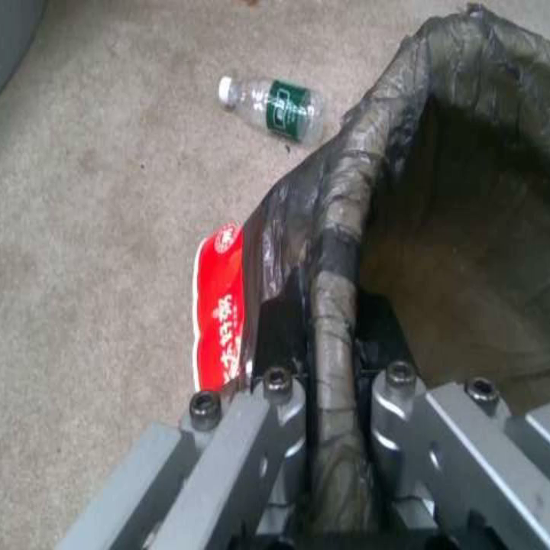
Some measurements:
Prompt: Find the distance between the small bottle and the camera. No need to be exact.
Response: 577 mm

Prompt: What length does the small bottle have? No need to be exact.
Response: 173 mm

